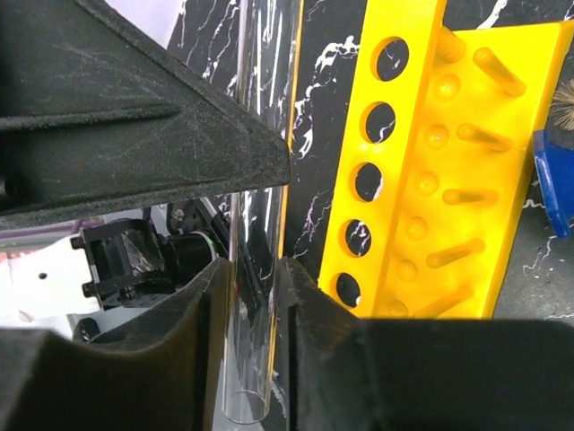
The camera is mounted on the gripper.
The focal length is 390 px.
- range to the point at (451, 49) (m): 0.237
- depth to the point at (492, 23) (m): 0.248
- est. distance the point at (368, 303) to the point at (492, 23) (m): 0.192
